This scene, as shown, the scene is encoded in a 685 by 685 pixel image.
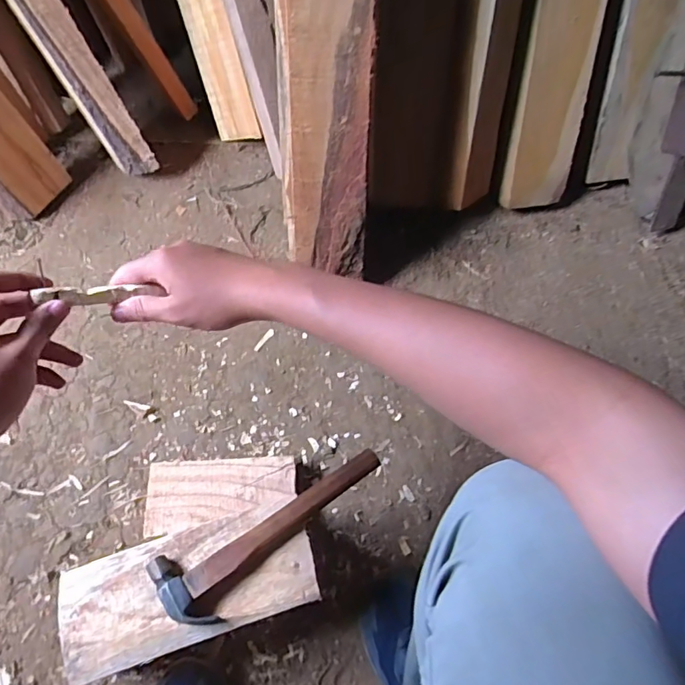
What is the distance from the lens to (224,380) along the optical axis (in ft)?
2.647

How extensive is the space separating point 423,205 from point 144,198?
20.91 inches

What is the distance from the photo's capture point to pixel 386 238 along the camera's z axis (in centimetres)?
98.8

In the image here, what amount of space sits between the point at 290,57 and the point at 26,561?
2.469 ft

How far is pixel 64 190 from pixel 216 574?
788 mm

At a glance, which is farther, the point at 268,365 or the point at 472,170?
the point at 472,170

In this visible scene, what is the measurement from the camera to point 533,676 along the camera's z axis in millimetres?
256

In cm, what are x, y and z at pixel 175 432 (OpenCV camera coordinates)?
(-24.7, 13.2, 75.5)

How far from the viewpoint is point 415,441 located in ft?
2.507

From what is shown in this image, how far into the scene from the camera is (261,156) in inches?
41.47

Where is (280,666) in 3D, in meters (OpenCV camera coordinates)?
(-0.077, 0.400, 0.631)

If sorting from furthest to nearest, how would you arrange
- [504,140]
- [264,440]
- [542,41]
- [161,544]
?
[504,140]
[542,41]
[264,440]
[161,544]

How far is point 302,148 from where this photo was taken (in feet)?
2.420

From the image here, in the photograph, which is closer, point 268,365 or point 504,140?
point 268,365

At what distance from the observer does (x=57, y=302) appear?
15.66 inches

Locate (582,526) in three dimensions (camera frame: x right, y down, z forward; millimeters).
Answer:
(121, 93, 258)

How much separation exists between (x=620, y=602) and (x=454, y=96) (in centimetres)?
81.2

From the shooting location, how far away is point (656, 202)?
95.3 cm

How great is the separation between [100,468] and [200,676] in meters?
0.309

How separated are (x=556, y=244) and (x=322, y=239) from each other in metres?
0.466

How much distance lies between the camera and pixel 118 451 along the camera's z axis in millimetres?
742

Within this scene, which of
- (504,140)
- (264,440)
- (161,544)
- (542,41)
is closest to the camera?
(161,544)
